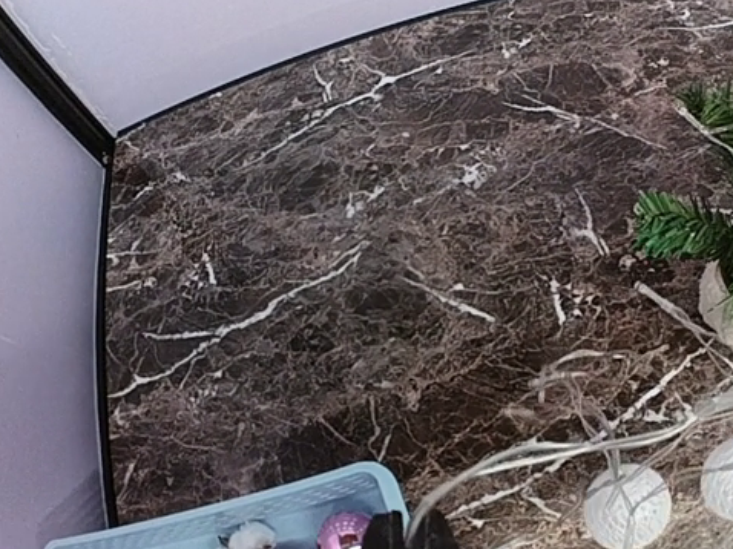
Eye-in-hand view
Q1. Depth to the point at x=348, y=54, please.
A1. It's 58.3 cm away.

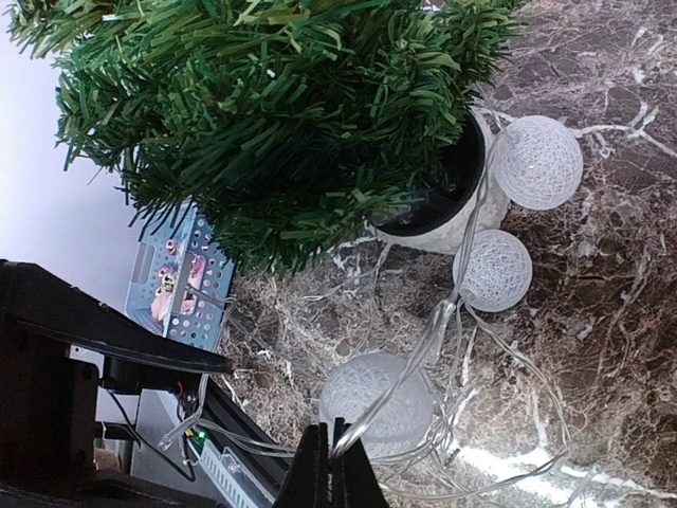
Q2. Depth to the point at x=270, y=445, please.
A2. It's 34.9 cm away.

